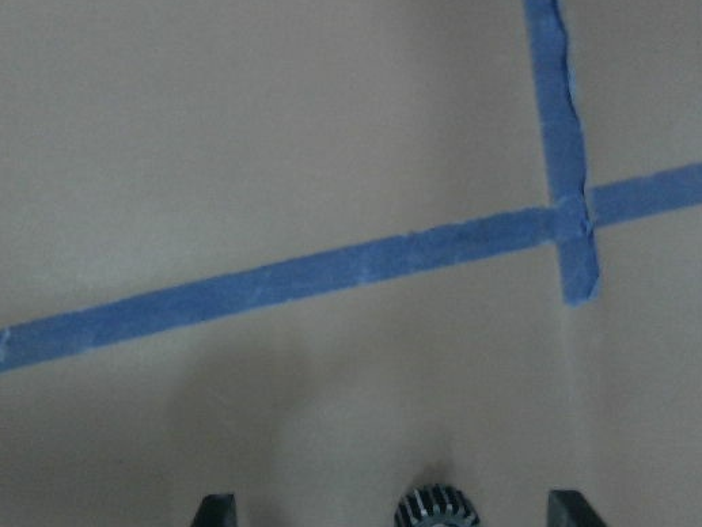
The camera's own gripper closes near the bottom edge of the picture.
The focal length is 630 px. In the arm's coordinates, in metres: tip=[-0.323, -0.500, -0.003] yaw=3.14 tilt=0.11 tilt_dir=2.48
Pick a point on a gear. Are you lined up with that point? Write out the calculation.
Gear: at (437, 526)
Where the gripper would land: (387, 510)
Offset right in the picture: about 0.012 m
Offset up in the picture: about -0.002 m
Picture right, in the arm's axes = (cos(yaw), sin(yaw)) = (cos(3.14), sin(3.14)) = (-1.000, 0.002)
Picture up, in the arm's axes = (-sin(yaw), cos(yaw)) = (-0.002, -1.000)
Move = offset right * picture right + offset up * picture up = 0.012 * (-1.000, 0.002) + (-0.002) * (-0.002, -1.000) = (-0.012, 0.002) m
Target = tip + move = (-0.323, -0.500) + (-0.012, 0.002) = (-0.335, -0.498) m
Distance to move = sqrt((-0.012)^2 + 0.002^2) = 0.012 m
Lined up (within 0.02 m)? 0.012 < 0.02, so yes
